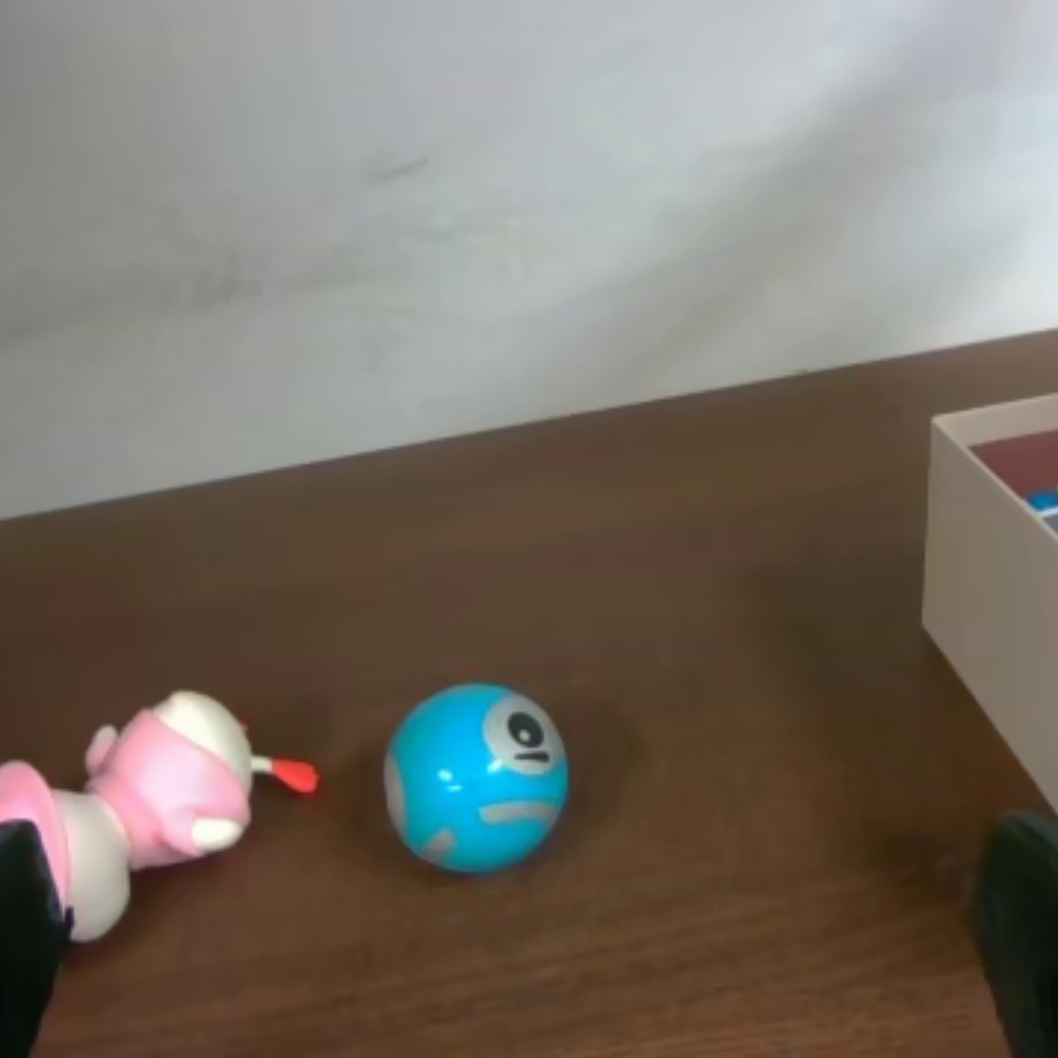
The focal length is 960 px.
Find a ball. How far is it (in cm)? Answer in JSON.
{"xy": [477, 778], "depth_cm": 28.6}
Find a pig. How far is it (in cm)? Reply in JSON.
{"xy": [125, 814], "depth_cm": 32.0}
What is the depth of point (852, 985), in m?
0.261
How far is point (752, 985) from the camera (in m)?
0.266
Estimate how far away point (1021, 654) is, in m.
0.302
